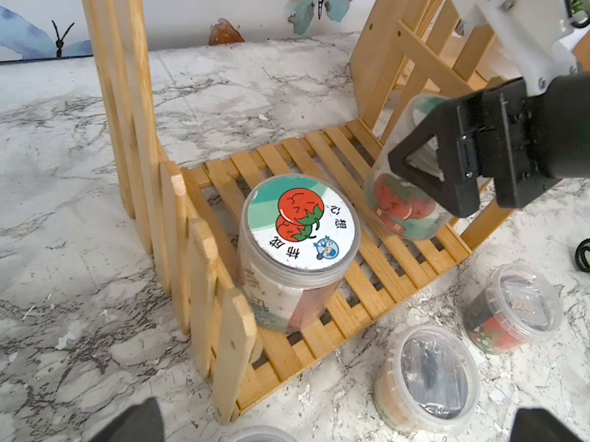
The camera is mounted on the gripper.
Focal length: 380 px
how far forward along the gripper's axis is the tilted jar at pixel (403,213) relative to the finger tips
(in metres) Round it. About 0.21 m
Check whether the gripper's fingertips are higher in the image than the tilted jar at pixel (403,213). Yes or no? No
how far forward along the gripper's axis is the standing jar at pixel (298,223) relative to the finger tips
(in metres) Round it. About 0.16 m
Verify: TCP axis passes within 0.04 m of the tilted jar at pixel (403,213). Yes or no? No
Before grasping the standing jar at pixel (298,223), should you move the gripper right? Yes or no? No
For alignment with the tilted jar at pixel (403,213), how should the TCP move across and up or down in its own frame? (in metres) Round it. Right 0.06 m; down 0.05 m
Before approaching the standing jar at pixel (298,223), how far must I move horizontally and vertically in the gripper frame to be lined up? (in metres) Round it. Left 0.02 m; down 0.04 m
